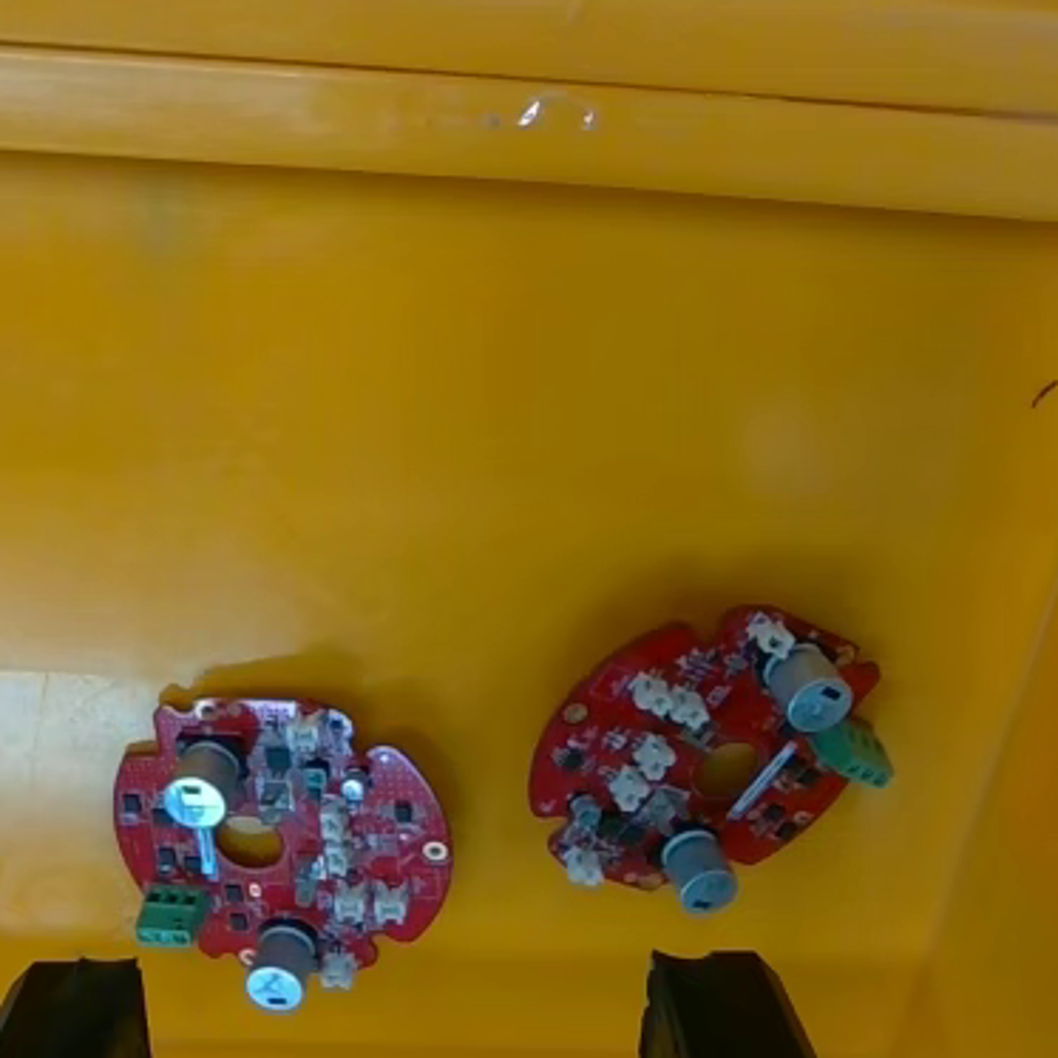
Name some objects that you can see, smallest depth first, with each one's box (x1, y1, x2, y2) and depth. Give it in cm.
red circuit board: [530, 607, 879, 888]; 28.0 cm
red circuit board: [113, 698, 451, 967]; 28.4 cm

